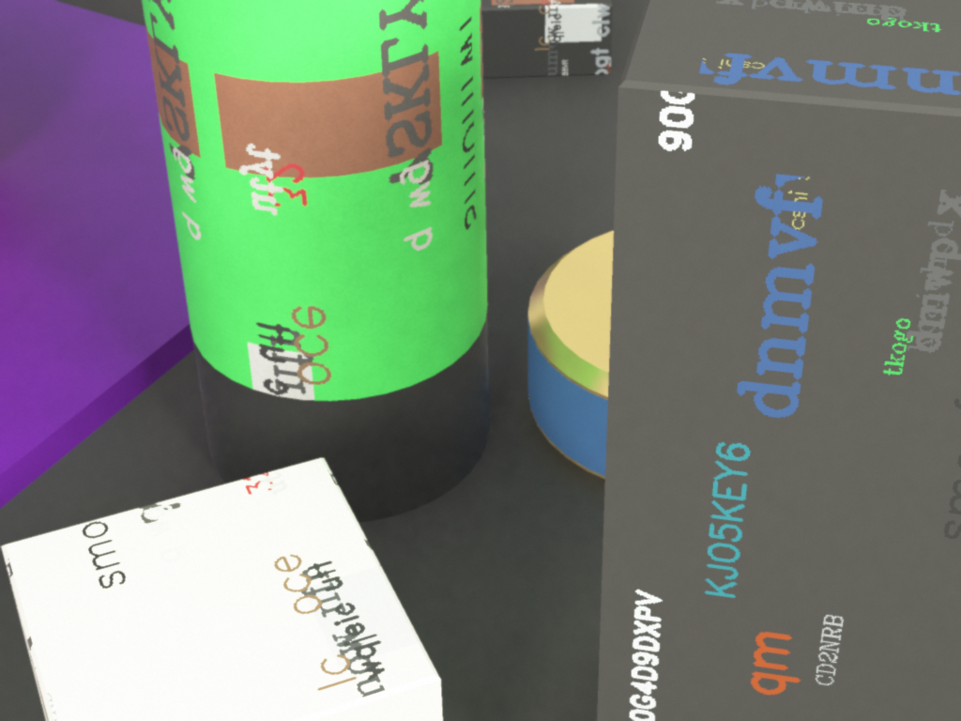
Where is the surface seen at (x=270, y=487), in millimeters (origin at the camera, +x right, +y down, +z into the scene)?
(-43, 26, 354)

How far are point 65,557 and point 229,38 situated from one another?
0.365 ft

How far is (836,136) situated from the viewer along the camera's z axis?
240 mm

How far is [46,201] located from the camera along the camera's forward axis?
54.4 centimetres

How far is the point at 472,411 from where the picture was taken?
1.446 feet

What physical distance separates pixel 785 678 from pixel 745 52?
11.7cm

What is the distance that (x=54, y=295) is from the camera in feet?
1.649

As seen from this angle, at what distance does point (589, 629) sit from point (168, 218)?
0.686ft

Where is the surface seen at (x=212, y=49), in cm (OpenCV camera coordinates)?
(-5.6, -6.5, 36.1)

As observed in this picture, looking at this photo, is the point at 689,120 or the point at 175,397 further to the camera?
the point at 175,397

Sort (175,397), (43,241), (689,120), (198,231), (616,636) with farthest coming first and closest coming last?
(43,241) > (175,397) > (198,231) > (616,636) > (689,120)

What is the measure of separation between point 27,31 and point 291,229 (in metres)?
0.302

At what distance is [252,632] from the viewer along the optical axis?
0.322 meters

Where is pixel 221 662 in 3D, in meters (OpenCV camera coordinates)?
(-0.048, 0.056, 0.316)

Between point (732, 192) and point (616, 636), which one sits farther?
point (616, 636)

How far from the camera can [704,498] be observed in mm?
285

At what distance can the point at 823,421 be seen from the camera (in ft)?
0.885

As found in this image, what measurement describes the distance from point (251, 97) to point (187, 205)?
0.043 m

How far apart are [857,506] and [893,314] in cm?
3.8

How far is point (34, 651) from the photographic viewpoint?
319 mm

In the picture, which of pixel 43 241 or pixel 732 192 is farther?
pixel 43 241

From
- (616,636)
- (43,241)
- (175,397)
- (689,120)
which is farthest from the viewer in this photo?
(43,241)

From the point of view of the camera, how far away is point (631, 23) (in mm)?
658
